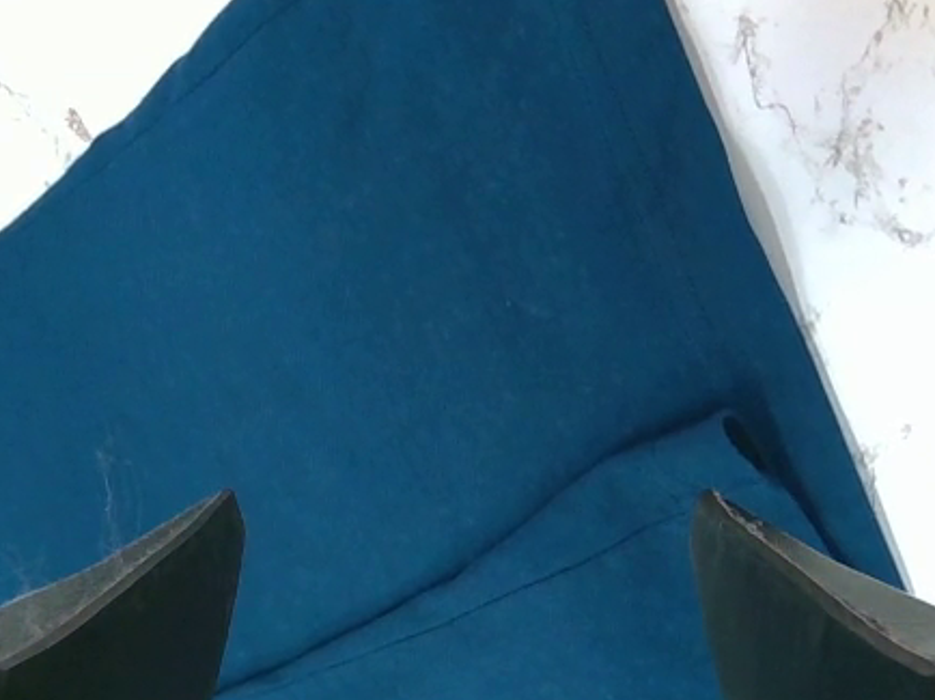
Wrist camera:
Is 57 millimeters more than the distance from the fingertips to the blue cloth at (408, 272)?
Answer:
no
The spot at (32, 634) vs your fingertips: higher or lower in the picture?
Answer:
lower
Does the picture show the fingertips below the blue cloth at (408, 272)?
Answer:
yes
